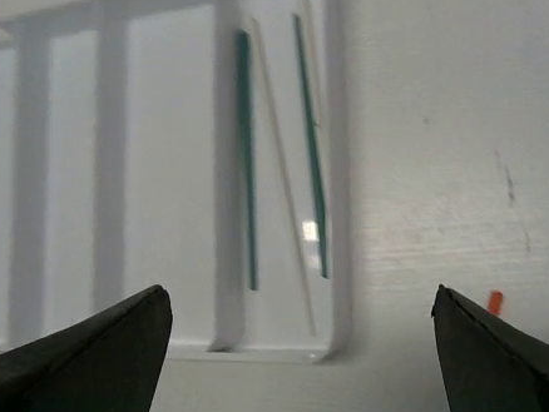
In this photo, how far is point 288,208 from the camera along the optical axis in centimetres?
34.3

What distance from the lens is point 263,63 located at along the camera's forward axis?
36.7cm

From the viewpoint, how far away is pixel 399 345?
11.90 inches

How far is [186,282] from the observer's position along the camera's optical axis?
1.182ft

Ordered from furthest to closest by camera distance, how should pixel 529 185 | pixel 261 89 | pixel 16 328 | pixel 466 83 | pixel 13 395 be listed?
1. pixel 16 328
2. pixel 261 89
3. pixel 466 83
4. pixel 529 185
5. pixel 13 395

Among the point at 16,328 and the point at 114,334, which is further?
the point at 16,328

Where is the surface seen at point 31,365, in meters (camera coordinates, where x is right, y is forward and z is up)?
(-0.042, 0.088, -0.028)

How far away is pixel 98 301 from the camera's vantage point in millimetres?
387

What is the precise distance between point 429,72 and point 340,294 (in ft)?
0.517

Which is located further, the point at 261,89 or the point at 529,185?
the point at 261,89

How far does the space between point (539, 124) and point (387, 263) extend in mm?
127

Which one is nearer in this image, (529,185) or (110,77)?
(529,185)

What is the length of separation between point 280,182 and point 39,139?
0.734ft

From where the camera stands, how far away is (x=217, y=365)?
350 mm

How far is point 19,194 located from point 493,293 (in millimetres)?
384

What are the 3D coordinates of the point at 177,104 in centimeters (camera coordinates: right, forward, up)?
(-7.3, 38.9, 7.6)

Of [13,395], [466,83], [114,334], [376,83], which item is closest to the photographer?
[13,395]

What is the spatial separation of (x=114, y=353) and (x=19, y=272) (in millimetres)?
362

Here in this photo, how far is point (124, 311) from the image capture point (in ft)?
0.397

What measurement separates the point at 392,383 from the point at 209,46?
0.277 meters

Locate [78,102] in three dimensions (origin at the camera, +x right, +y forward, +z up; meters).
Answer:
(-0.161, 0.429, 0.085)

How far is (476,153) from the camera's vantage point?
11.89 inches

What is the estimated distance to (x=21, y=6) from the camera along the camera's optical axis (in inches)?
18.72
